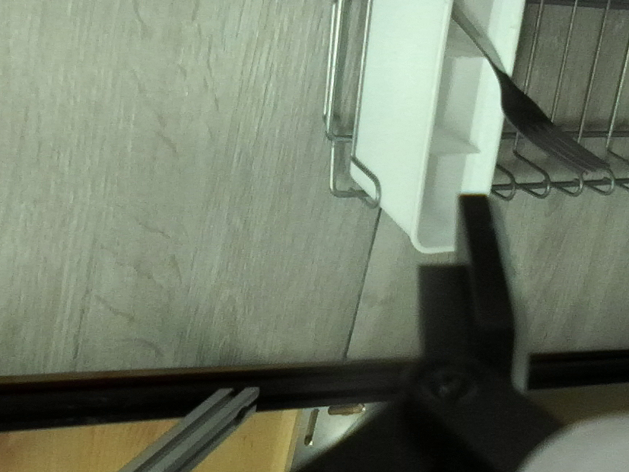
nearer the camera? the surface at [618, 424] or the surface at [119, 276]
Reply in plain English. Of the surface at [618, 424] and the surface at [119, 276], nearest the camera position is the surface at [618, 424].
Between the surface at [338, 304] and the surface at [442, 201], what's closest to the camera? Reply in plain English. In this photo, of the surface at [338, 304] and the surface at [442, 201], the one closer to the camera is the surface at [442, 201].
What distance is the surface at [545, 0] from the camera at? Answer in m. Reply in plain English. Looking through the camera, the surface at [545, 0] is about 0.511 meters away.
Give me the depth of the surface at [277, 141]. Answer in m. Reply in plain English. From the look of it, the surface at [277, 141] is 0.490 meters from the camera.
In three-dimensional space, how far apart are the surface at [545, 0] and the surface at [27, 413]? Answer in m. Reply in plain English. The straight-line distance between the surface at [545, 0] and the surface at [27, 413] is 0.400 meters.
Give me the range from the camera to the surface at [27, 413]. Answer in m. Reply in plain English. From the viewpoint of this photo, the surface at [27, 413] is 0.489 meters away.
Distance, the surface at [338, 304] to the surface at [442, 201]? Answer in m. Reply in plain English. The actual distance between the surface at [338, 304] and the surface at [442, 201] is close to 0.135 meters.
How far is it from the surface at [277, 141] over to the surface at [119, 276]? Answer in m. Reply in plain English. The Euclidean distance from the surface at [277, 141] to the surface at [119, 276] measures 0.121 meters.
